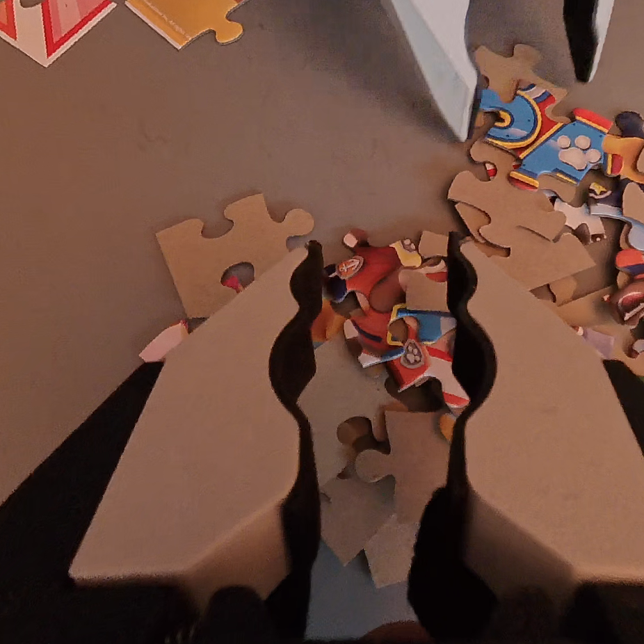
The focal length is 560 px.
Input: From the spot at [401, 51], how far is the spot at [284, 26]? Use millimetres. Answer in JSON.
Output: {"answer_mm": 47}
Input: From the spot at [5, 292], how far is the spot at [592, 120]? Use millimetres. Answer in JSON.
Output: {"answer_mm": 214}
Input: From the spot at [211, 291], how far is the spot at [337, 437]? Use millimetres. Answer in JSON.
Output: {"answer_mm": 63}
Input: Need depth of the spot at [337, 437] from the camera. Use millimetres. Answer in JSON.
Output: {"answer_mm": 174}
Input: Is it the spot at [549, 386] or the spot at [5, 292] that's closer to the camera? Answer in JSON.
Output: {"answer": "spot at [549, 386]"}
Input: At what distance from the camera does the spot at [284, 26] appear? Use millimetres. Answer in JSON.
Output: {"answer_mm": 218}
